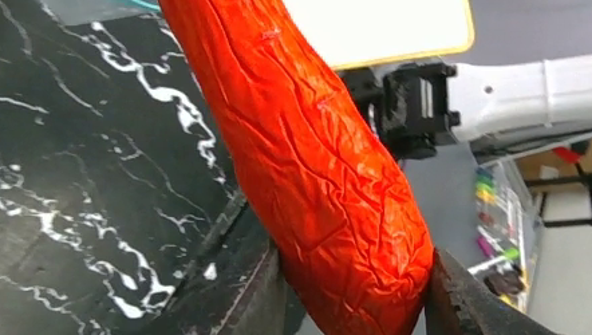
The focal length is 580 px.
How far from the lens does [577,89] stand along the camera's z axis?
0.469 meters

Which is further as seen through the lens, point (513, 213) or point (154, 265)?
point (513, 213)

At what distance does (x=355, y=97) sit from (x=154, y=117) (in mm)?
250

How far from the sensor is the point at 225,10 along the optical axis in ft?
0.409

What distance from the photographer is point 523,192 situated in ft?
3.337

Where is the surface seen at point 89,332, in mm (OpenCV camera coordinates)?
(-29, 23, 84)

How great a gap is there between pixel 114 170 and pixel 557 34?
0.589 m

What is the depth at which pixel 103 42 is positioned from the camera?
44.8 centimetres

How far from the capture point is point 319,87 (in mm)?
123

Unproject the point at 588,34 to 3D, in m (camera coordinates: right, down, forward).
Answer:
(0.380, -0.173, 0.712)

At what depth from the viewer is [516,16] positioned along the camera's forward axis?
742 mm

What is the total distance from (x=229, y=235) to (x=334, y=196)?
403 mm

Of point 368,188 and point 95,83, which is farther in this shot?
point 95,83

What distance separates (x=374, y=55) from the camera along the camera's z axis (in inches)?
22.57

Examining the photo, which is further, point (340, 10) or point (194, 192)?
point (340, 10)

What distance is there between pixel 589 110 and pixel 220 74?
0.436 m

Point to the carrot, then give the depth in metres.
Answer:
(272, 70), 0.123 metres

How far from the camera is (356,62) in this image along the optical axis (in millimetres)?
572
